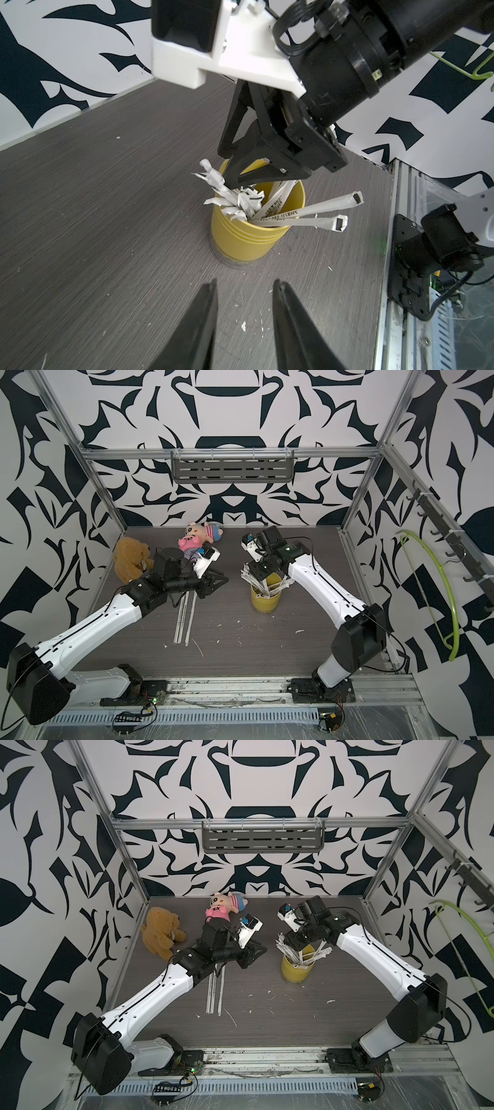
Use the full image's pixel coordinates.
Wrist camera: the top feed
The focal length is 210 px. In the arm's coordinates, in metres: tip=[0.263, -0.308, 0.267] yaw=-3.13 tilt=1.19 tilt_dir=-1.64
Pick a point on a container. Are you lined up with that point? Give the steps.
Container: pixel (241, 234)
Where the gripper would land if lowered vertically: (206, 342)
Offset right in the picture ≈ 0.024 m
Offset up in the picture ≈ 0.090 m
Picture right, in the arm's axes = (cos(yaw), sin(yaw)) = (cos(-3.13), sin(-3.13)) = (-1.000, -0.012)
Picture up, in the arm's axes = (-sin(yaw), cos(yaw)) = (0.012, -1.000)
Move = offset right · picture right + offset up · picture up = 0.024 · (-1.000, -0.012) + 0.090 · (0.012, -1.000) = (-0.023, -0.090) m
Goal = tip + move = (0.263, -0.308) + (-0.023, -0.090) = (0.240, -0.398) m
Distance to move = √((-0.023)² + (-0.090)²) = 0.093 m
Lined up (within 0.02 m)? 0.093 ≥ 0.02, so no
